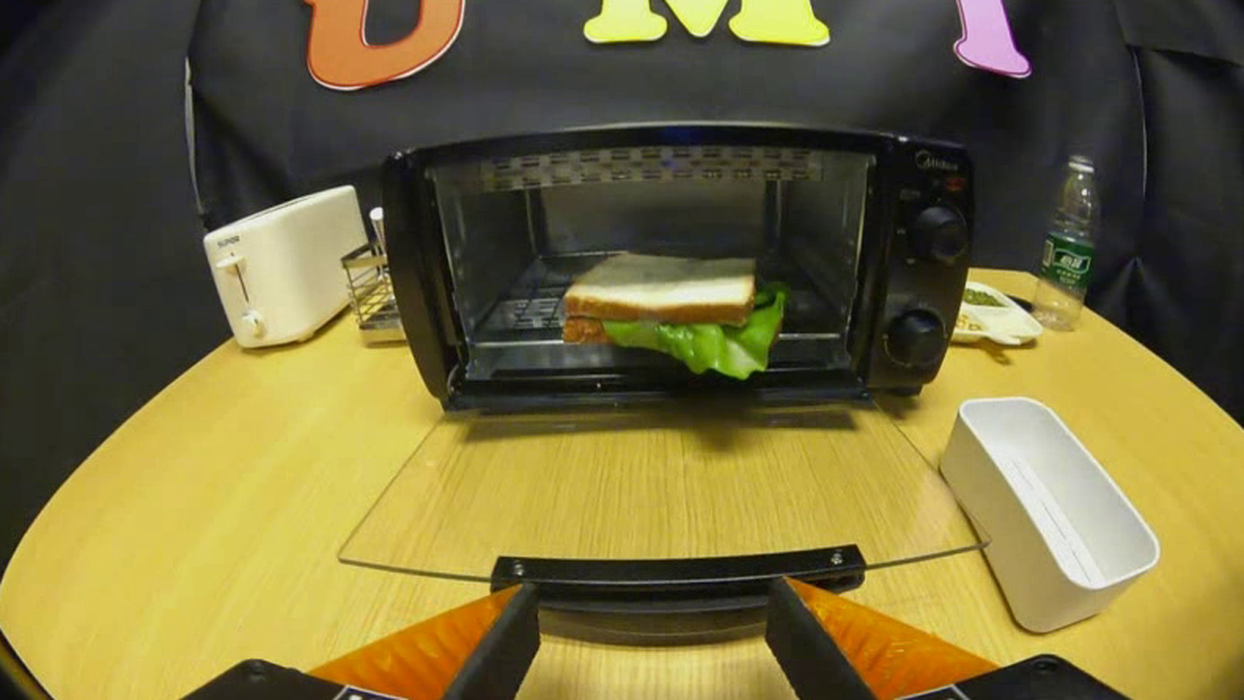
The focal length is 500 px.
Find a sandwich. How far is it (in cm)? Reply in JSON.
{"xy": [669, 304], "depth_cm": 26.6}
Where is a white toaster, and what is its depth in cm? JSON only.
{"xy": [277, 254], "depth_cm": 37.2}
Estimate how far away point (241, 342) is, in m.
0.407
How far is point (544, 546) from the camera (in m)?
0.233
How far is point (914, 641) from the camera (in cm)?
9.5
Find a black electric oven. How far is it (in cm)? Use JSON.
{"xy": [835, 202], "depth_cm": 28.3}
